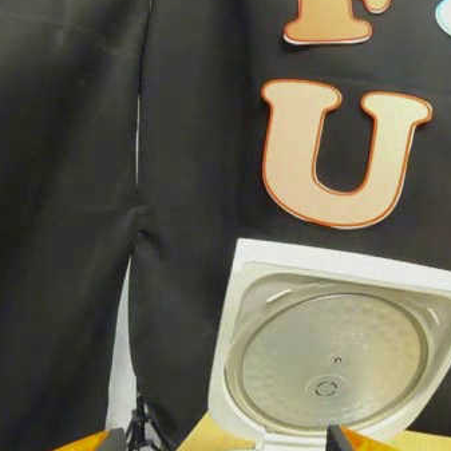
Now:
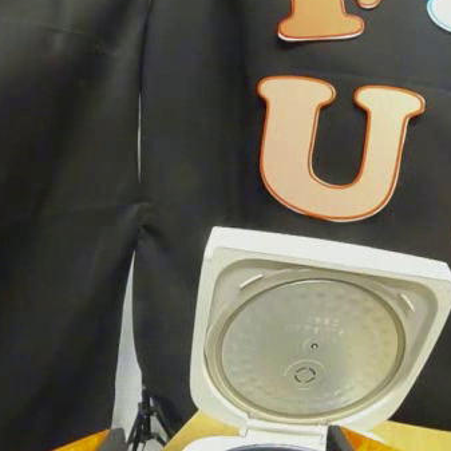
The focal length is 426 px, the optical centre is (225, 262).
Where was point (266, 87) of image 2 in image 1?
[271, 91]
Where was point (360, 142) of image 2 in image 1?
[366, 148]
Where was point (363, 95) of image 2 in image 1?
[370, 101]
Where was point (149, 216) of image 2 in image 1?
[146, 220]
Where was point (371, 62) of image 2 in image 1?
[378, 67]
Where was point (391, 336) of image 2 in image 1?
[414, 349]
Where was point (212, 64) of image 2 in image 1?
[214, 66]
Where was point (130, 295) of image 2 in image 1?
[126, 299]
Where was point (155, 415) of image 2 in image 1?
[150, 422]
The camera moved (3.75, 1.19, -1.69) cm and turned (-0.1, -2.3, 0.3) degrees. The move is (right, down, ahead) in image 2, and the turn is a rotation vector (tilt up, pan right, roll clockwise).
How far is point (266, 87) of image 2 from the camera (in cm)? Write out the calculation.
Match in image 1: (271, 91)
Lens distortion: too large to triangulate
Depth by eye: about 84.0 cm
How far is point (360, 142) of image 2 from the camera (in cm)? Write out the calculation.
Match in image 1: (366, 148)
Lens distortion: too large to triangulate
Depth by eye: about 77.2 cm
